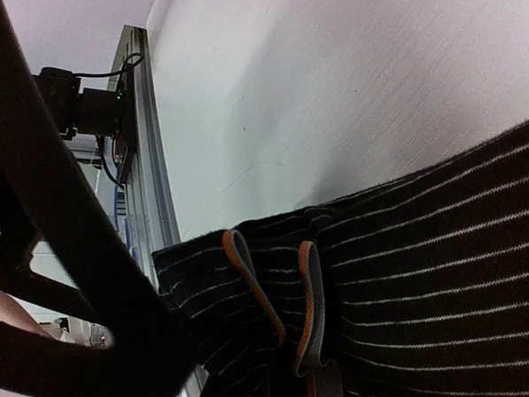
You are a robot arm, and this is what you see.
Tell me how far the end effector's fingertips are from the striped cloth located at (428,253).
roughly 2.7 in
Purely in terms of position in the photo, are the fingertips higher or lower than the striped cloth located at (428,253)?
lower
